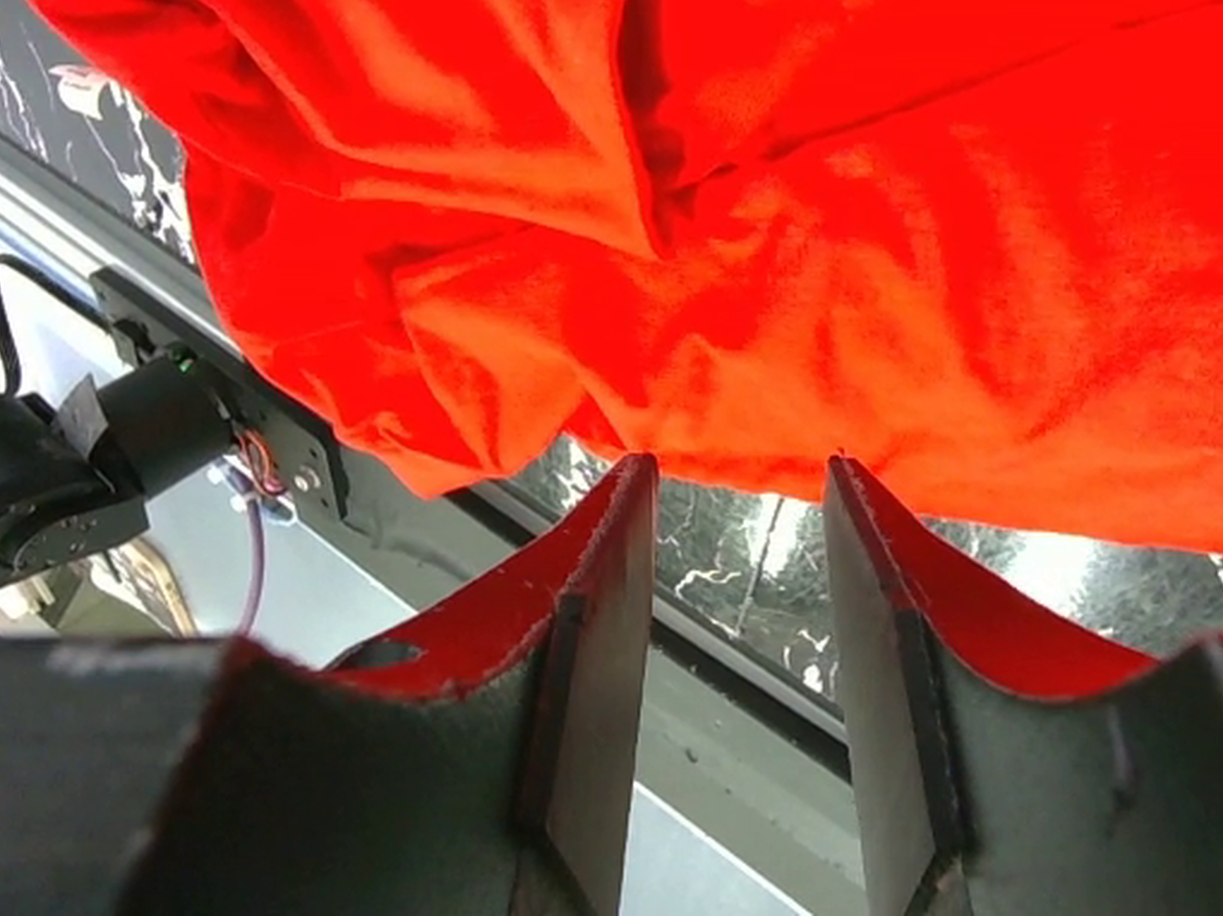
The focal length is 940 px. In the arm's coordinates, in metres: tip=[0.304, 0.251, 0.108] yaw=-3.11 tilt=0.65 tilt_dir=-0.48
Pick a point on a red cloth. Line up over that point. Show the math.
Red cloth: at (1013, 135)
Going straight down, the gripper lands at: (947, 266)
Error right in the image ≈ 0.009 m
Error up in the image ≈ 0.030 m
Image right, in the arm's axes = (cos(yaw), sin(yaw)) = (cos(-3.11), sin(-3.11)) = (-1.000, -0.032)
Image up, in the arm's axes = (-sin(yaw), cos(yaw)) = (0.032, -1.000)
Move = error right × image right + error up × image up = 0.009 × (-1.000, -0.032) + 0.030 × (0.032, -1.000) = (-0.008, -0.030) m
Goal = tip + move = (0.304, 0.251) + (-0.008, -0.030) = (0.296, 0.221) m
Distance to move = √((-0.008)² + (-0.030)²) = 0.031 m
Lined up already (within 0.02 m)? 0.031 ≥ 0.02, so no
